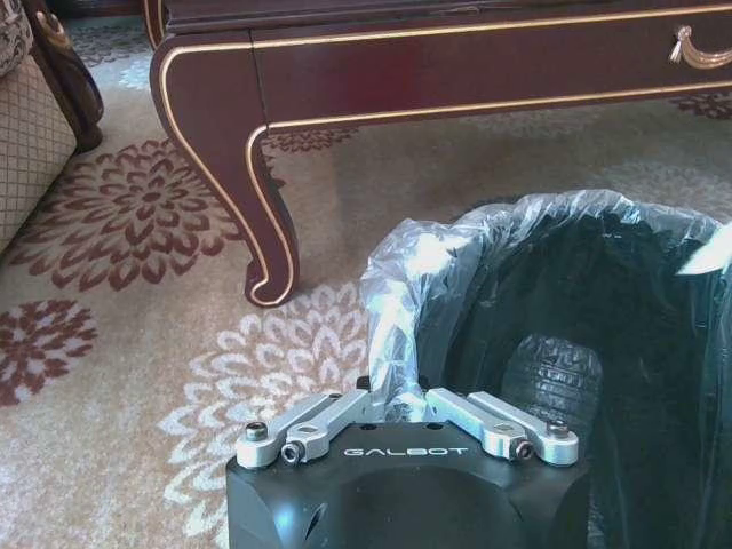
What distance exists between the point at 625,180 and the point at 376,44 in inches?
30.22

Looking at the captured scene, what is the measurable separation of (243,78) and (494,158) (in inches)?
29.46

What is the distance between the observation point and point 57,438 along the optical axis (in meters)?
0.608

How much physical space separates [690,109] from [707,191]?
1.468ft

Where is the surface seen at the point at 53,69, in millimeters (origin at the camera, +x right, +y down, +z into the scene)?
(-732, -493, 1034)

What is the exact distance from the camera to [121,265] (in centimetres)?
86.3

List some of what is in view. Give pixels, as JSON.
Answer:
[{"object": "bin", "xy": [572, 344]}]

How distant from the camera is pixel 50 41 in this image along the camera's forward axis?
3.365 ft

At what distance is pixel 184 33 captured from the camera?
0.475 metres

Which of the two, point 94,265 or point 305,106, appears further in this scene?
point 94,265

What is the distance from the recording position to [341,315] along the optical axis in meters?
0.750

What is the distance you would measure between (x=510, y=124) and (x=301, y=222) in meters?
0.679

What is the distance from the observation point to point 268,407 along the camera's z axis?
631mm

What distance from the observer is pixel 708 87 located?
596 millimetres

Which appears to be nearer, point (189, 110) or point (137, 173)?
point (189, 110)

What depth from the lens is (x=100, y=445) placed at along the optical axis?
0.599m

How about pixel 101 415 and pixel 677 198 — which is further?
pixel 677 198

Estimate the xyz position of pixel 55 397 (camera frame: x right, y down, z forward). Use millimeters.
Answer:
(-460, 169, 655)
